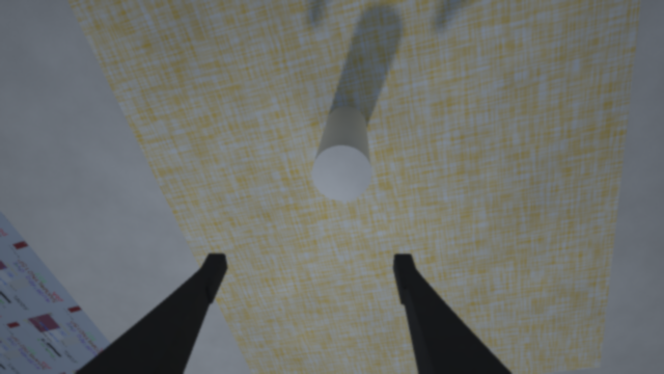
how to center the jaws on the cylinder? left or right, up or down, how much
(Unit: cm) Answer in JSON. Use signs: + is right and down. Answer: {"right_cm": 1.3, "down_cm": -2.9}
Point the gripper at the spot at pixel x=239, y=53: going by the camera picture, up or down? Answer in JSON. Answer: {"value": "up"}
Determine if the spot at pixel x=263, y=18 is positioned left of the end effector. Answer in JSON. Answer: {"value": true}
